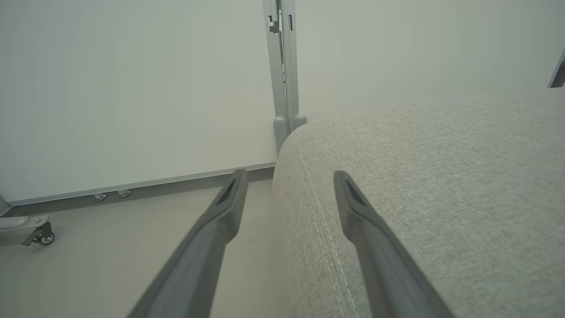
distance camera the caster at column 43, row 239
A rough figure will do. Answer: 59 centimetres.
Which one's further back, pixel column 201, row 12 or the seat at column 441, row 185? Answer: Pixel column 201, row 12.
Which has more distance from the camera: the grey post at column 283, row 66 or pixel column 264, row 154? Answer: Pixel column 264, row 154.
Which one is more distant from the lens: pixel column 285, row 104 or pixel column 496, row 261? Answer: Pixel column 285, row 104.
